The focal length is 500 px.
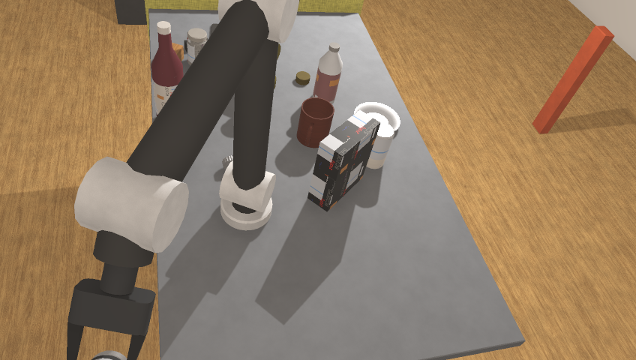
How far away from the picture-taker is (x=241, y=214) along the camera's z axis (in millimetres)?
1159

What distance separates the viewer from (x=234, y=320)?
1022 millimetres

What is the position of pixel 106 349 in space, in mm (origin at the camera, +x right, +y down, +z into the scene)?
(-777, 620, 1821)

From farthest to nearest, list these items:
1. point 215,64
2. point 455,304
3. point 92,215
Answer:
point 455,304 > point 215,64 > point 92,215

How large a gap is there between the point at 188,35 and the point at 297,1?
29.87 inches

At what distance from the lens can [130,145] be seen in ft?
8.17

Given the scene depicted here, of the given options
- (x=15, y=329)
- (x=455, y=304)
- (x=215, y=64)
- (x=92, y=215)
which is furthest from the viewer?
(x=15, y=329)

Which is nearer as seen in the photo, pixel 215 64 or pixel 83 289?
pixel 83 289

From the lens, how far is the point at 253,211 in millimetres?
1164

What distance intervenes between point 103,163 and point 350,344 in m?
0.65

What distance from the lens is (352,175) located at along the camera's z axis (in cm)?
125.1

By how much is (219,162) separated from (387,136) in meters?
0.44

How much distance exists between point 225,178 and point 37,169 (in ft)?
5.33

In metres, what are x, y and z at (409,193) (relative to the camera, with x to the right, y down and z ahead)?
(0.247, 0.037, 1.334)

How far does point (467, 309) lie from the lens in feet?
3.70

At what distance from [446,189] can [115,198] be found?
98.4cm

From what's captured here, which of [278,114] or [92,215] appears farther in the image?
[278,114]

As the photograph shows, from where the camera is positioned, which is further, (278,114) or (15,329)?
(15,329)

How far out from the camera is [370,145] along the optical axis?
1232mm

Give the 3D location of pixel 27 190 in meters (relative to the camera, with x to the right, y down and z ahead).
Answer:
(-1.298, 0.045, 2.219)

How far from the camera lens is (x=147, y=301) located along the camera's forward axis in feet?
2.07

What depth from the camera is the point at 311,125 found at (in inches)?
51.62

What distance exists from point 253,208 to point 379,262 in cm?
32.2
